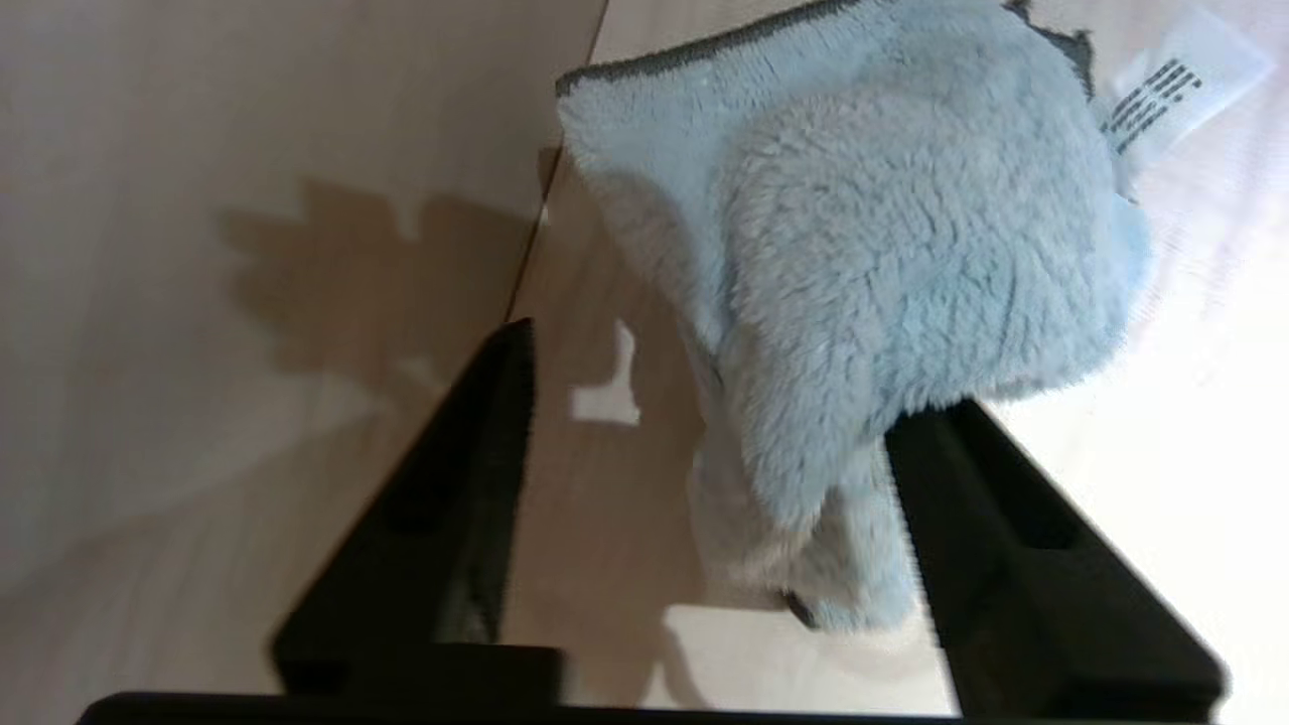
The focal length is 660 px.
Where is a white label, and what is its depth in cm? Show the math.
Pixel: (1201, 68)
Edge pixels: (1137, 55), (1197, 127)
Size in the image = sqrt((1197 - 1137)^2 + (127 - 55)^2) = 94 px
True size ≈ 2.5 cm
Distance from the camera = focal length * true size / size in the image = 660 * 2.5 / 94 = 17.6 cm
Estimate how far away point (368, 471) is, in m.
0.15
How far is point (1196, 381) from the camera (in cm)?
17.6
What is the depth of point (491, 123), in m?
0.16
